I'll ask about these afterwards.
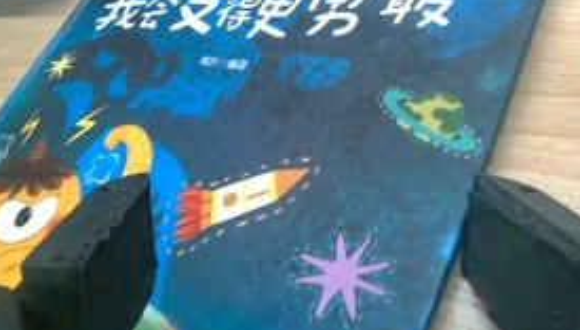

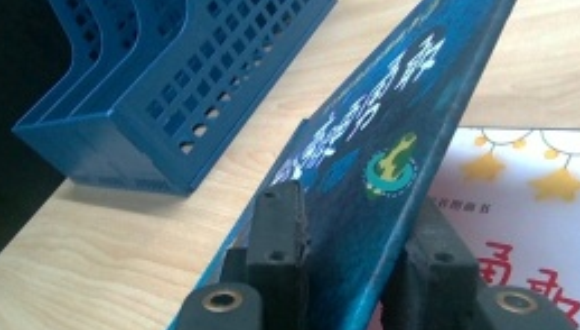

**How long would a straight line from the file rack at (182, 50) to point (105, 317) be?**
20.3 centimetres

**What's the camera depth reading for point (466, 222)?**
21.4 centimetres

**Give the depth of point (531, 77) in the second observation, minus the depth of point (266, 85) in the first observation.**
11.0 centimetres

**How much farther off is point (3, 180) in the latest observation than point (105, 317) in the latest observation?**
84.1 centimetres

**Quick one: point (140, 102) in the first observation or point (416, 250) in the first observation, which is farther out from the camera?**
point (140, 102) in the first observation

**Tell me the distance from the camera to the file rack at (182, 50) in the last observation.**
38.0 centimetres

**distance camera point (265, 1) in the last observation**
43.5 centimetres

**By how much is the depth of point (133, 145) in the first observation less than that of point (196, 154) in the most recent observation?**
22.7 centimetres

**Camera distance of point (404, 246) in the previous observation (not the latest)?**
10.3 centimetres

